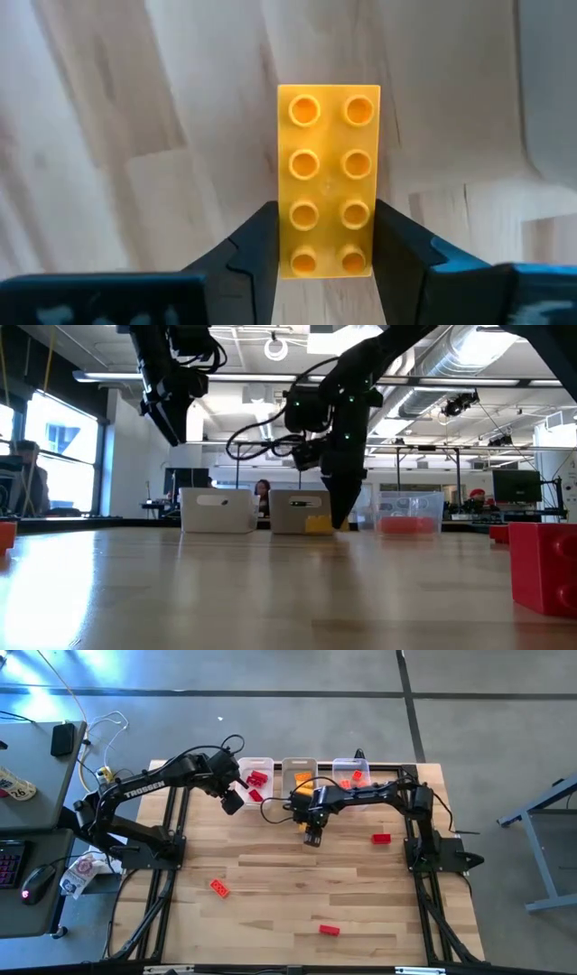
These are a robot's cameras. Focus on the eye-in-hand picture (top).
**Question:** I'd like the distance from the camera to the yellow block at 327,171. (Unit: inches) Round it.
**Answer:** 3 in

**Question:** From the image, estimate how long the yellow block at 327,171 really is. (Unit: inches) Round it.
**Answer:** 2 in

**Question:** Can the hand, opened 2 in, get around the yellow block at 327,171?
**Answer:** Yes

